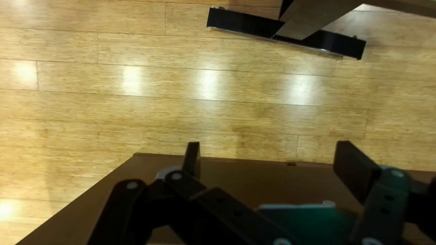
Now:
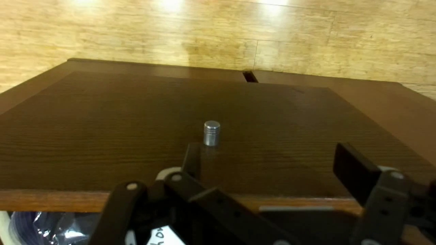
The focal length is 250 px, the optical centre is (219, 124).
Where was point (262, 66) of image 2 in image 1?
[303, 158]
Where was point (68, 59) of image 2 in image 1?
[133, 154]
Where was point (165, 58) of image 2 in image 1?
[214, 152]
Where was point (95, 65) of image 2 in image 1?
[156, 159]
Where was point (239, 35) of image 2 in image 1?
[281, 131]
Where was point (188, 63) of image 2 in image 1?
[235, 156]
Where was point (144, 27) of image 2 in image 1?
[199, 126]
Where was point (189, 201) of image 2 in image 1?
on the gripper
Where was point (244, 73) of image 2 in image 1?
[287, 163]
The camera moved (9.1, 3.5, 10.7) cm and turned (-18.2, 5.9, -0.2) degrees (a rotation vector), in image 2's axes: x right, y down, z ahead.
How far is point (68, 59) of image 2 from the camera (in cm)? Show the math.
Match in image 1: (133, 154)
Lens distortion: small
With the camera's turn undone = (133, 154) rotated by (18.2, -5.9, 0.2) degrees = (102, 73)
Parallax in x = 102 - 68 = 34 px
Pixels from centre = 102 - 219 = -117 px
Depth = (focal length × move right - pixels from centre × move ahead) / parallax = (250 × 9.1 - (-117) × 10.7) / 34 = (2275 - (-1251.9)) / 34 = 3526.9 / 34 = 103.7 cm
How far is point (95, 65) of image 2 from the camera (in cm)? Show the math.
Match in image 1: (156, 159)
Lens distortion: small
With the camera's turn undone = (156, 159) rotated by (18.2, -5.9, 0.2) degrees = (127, 78)
Parallax in x = 127 - 95 = 32 px
Pixels from centre = 127 - 219 = -92 px
Depth = (focal length × move right - pixels from centre × move ahead) / parallax = (250 × 9.1 - (-92) × 10.7) / 32 = (2275 - (-984.4)) / 32 = 3259.4 / 32 = 101.9 cm
